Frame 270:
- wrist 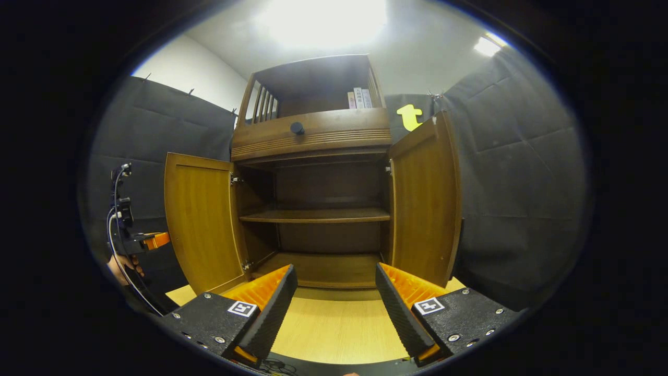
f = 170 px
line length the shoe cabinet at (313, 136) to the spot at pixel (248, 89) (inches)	19
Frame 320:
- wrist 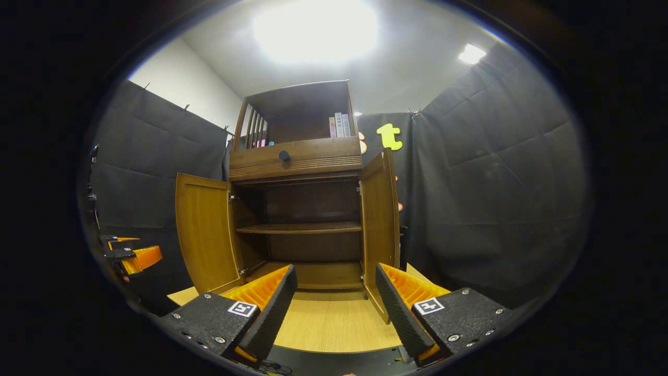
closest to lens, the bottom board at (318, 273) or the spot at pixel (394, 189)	spot at pixel (394, 189)
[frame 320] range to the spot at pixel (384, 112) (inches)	58
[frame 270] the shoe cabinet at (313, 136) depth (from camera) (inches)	19
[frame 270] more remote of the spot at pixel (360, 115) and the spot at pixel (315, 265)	spot at pixel (315, 265)
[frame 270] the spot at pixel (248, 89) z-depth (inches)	22
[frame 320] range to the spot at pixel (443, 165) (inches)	34
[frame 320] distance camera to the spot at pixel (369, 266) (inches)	20
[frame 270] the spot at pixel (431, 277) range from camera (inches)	9
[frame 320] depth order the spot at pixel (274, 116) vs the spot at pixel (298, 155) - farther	spot at pixel (274, 116)
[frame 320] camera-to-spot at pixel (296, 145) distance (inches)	25
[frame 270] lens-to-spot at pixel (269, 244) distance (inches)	30
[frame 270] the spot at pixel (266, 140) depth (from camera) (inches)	20
